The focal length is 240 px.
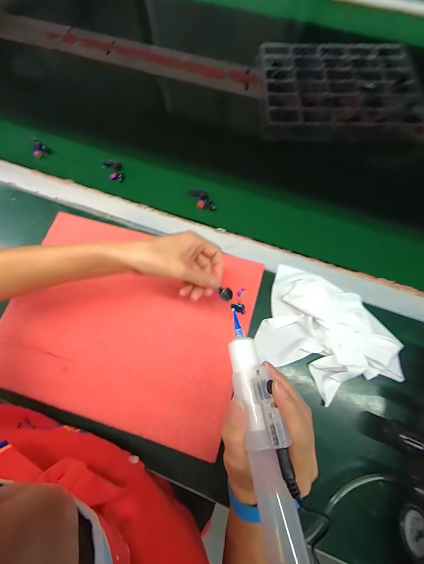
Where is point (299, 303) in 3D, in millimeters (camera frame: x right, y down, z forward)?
(120, 29, 328)

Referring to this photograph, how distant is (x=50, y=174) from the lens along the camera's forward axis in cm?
42.8

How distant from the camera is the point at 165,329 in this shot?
33.1 centimetres

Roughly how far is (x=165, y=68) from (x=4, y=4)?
0.46 meters

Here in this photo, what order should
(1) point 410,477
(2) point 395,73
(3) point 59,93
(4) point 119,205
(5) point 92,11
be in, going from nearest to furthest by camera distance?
(1) point 410,477 → (4) point 119,205 → (2) point 395,73 → (3) point 59,93 → (5) point 92,11

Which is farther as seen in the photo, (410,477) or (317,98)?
(317,98)

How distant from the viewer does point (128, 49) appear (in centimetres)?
52.5

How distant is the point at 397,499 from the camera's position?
10.41 inches

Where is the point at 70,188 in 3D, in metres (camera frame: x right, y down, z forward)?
(-0.245, -0.162, 0.413)

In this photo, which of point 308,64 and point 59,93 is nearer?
point 308,64

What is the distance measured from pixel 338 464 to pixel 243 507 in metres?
0.16

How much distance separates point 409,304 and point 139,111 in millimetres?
855

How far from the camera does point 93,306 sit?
348 millimetres

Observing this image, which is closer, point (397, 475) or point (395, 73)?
point (397, 475)

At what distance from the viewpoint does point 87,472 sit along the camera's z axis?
0.636 feet

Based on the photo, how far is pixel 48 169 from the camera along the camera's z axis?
43.0 cm

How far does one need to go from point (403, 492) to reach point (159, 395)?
290 millimetres

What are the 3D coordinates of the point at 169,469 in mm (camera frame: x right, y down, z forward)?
(-52, 230, 292)

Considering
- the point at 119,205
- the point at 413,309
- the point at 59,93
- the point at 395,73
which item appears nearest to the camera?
the point at 413,309

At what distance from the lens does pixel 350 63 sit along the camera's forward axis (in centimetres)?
47.4

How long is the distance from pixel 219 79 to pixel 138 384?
601 millimetres

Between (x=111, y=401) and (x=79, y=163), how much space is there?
398mm

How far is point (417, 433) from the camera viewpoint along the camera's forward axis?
26.3cm
